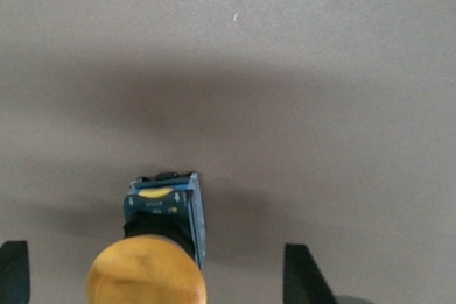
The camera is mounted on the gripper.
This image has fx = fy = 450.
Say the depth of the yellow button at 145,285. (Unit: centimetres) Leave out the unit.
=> 13.4
